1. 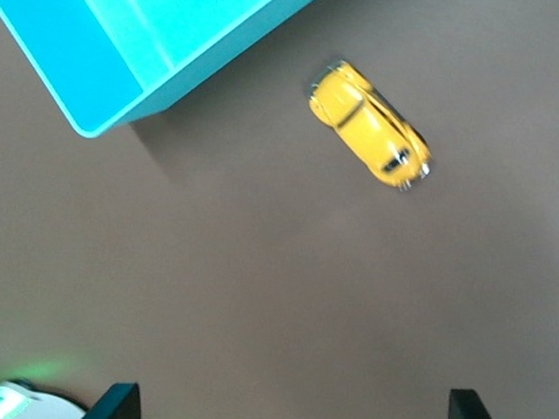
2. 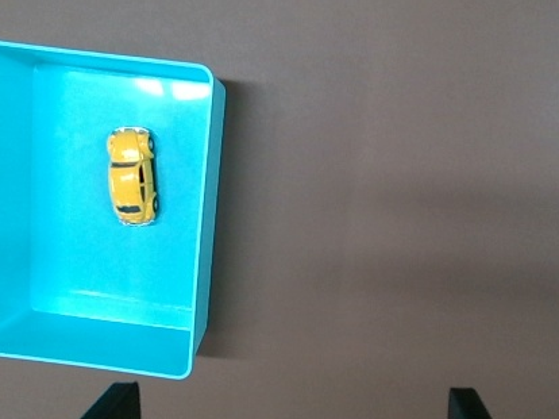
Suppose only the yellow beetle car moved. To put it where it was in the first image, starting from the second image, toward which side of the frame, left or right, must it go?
Right
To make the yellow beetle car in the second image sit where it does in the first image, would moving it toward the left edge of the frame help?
No
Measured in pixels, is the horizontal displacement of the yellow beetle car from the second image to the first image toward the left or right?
Right
